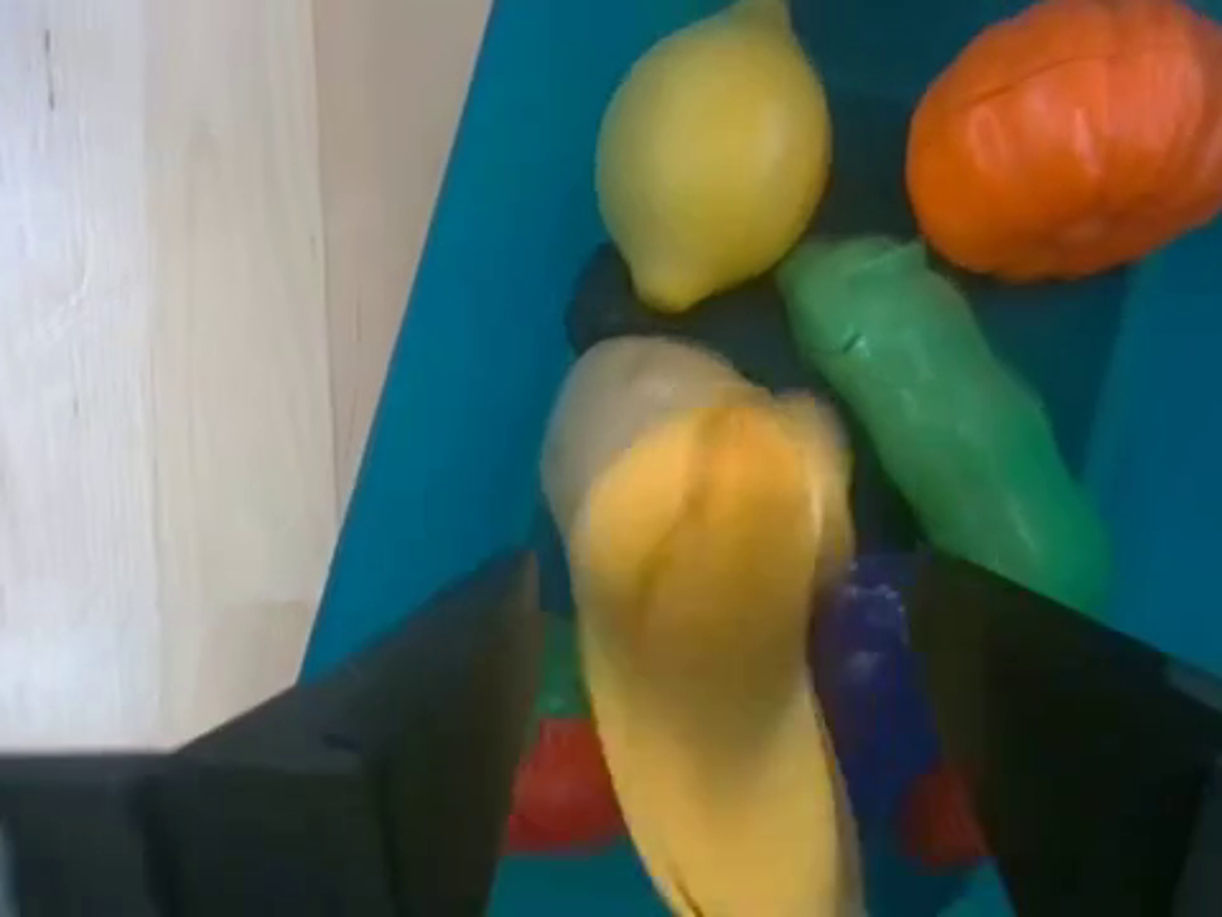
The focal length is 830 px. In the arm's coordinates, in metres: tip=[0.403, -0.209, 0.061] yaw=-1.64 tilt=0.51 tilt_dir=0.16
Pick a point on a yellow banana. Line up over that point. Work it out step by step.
Yellow banana: at (706, 612)
Going straight down, the gripper lands at: (707, 592)
Offset right in the image ~ 0.000 m
Offset up in the image ~ -0.002 m
Image right, in the arm's axes = (cos(yaw), sin(yaw)) = (cos(-1.64), sin(-1.64)) = (-0.069, -0.998)
Image up, in the arm's axes = (-sin(yaw), cos(yaw)) = (0.998, -0.069)
Move = offset right * image right + offset up * image up = 0.000 * (-0.069, -0.998) + (-0.002) * (0.998, -0.069) = (-0.002, 0.000) m
Goal = tip + move = (0.403, -0.209) + (-0.002, 0.000) = (0.401, -0.209) m
Length of the move = sqrt((-0.002)**2 + 0.000**2) = 0.002 m
Lined up before moving (within 0.02 m)? 0.002 < 0.02, so yes
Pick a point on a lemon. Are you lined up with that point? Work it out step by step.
Lemon: at (714, 154)
Going straight down, the gripper lands at: (707, 592)
Offset right in the image ~ 0.001 m
Offset up in the image ~ 0.072 m
Image right, in the arm's axes = (cos(yaw), sin(yaw)) = (cos(-1.64), sin(-1.64)) = (-0.069, -0.998)
Image up, in the arm's axes = (-sin(yaw), cos(yaw)) = (0.998, -0.069)
Move = offset right * image right + offset up * image up = 0.001 * (-0.069, -0.998) + 0.072 * (0.998, -0.069) = (0.072, -0.006) m
Goal = tip + move = (0.403, -0.209) + (0.072, -0.006) = (0.475, -0.215) m
Length of the move = sqrt(0.072**2 + (-0.006)**2) = 0.072 m
Lined up (within 0.02 m)? 0.072 >= 0.02, so no
